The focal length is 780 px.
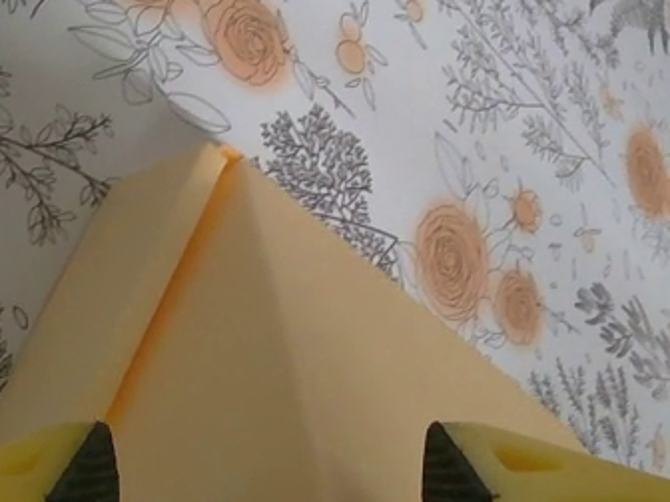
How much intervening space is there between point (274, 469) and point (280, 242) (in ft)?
0.145

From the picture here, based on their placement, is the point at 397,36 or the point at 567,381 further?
the point at 567,381

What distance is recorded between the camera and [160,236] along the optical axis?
13.8cm

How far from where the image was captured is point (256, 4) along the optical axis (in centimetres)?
21.7

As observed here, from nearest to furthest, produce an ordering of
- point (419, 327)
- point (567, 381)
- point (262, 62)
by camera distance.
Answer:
point (419, 327) → point (262, 62) → point (567, 381)

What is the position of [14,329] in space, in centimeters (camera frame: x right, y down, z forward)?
(-6.7, 1.7, 15.8)

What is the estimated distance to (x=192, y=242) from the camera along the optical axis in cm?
13.9

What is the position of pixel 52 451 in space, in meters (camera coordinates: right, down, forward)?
(-0.030, 0.021, 0.081)

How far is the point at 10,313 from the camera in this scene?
158 mm

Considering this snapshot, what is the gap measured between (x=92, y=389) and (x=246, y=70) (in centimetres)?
11.4

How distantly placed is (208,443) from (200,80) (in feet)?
0.373

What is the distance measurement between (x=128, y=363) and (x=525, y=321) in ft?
0.655

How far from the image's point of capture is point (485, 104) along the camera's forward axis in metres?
0.298

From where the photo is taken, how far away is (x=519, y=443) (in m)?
0.086

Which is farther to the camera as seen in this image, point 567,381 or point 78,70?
point 567,381

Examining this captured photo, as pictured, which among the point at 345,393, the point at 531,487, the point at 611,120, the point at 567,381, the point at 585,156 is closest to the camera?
the point at 531,487

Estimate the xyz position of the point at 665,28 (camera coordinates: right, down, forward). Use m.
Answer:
(0.183, -0.124, 0.440)

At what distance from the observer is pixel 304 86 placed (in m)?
0.228

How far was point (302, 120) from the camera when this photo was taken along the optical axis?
0.226 m

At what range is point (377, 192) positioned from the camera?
247mm

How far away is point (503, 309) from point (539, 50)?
0.385 ft

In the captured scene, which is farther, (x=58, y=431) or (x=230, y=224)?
(x=230, y=224)

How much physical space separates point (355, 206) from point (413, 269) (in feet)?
0.104
